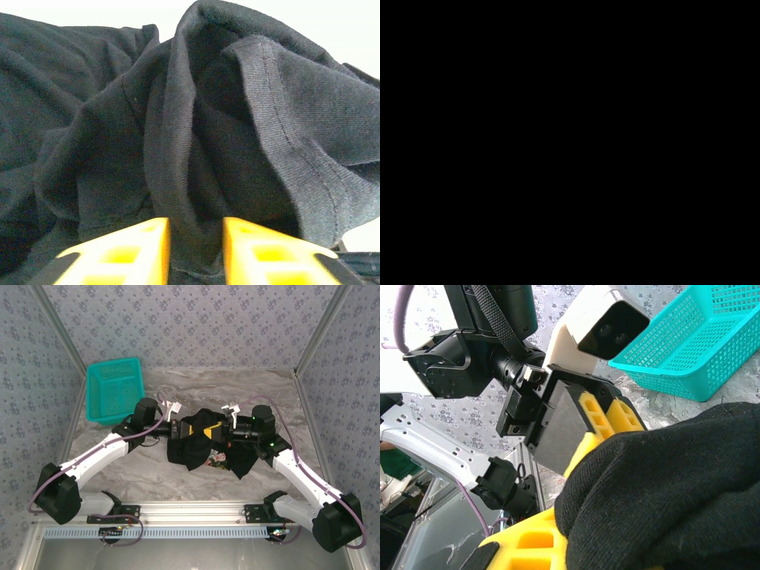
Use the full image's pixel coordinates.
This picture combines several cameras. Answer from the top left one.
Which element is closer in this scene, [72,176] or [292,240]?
[292,240]

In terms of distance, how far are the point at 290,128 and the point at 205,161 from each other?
4.0 cm

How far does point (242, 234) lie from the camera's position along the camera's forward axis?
2.93 inches

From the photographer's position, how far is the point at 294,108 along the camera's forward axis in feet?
0.32

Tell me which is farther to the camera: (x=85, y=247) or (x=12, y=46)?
(x=12, y=46)

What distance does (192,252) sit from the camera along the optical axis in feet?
0.30

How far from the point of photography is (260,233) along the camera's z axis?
0.245 ft

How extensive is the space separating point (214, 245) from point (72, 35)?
1.141ft

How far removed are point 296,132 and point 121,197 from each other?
10.1 centimetres

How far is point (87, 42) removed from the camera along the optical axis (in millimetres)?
338

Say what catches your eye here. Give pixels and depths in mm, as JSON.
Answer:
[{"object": "black t-shirt", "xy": [89, 148], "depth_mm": 130}]

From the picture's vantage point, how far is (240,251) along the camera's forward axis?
65 millimetres

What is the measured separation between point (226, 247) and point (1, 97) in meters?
0.24

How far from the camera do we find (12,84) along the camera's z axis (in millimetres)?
223

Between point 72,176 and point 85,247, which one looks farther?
point 72,176

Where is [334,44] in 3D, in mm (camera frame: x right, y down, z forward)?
(336, -232, 546)

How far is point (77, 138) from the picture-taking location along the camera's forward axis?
12.4 centimetres

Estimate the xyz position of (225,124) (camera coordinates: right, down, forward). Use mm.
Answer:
(15, -8, 107)
